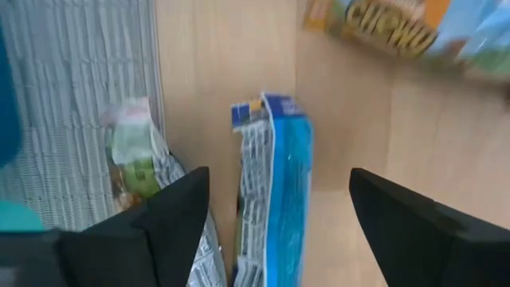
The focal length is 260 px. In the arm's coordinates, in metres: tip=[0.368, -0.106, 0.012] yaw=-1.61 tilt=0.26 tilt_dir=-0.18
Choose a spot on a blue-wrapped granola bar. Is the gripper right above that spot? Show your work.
Blue-wrapped granola bar: at (275, 183)
Going straight down, the gripper lands at: (279, 185)
Gap right in the image ~ -0.002 m
Gap up in the image ~ 0.002 m
Image right, in the arm's axes = (cos(yaw), sin(yaw)) = (cos(-1.61), sin(-1.61)) = (-0.039, -0.999)
Image up, in the arm's axes = (-sin(yaw), cos(yaw)) = (0.999, -0.039)
Move = gap right * image right + gap up * image up = -0.002 * (-0.039, -0.999) + 0.002 * (0.999, -0.039) = (0.002, 0.002) m
Target = tip + move = (0.368, -0.106) + (0.002, 0.002) = (0.370, -0.104) m
Distance to move = sqrt(0.002**2 + 0.002**2) = 0.003 m
Lined up (within 0.02 m)? 0.003 < 0.02, so yes
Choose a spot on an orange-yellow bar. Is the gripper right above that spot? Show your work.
Orange-yellow bar: at (390, 25)
Going straight down, the gripper lands at: (279, 185)
Gap right in the image ~ 0.041 m
Gap up in the image ~ 0.065 m
Image right, in the arm's axes = (cos(yaw), sin(yaw)) = (cos(-1.61), sin(-1.61)) = (-0.039, -0.999)
Image up, in the arm's axes = (-sin(yaw), cos(yaw)) = (0.999, -0.039)
Move = gap right * image right + gap up * image up = 0.041 * (-0.039, -0.999) + 0.065 * (0.999, -0.039) = (0.063, -0.043) m
Target = tip + move = (0.368, -0.106) + (0.063, -0.043) = (0.431, -0.149) m
Distance to move = sqrt(0.063**2 + (-0.043)**2) = 0.076 m
Lined up (within 0.02 m)? 0.076 >= 0.02, so no
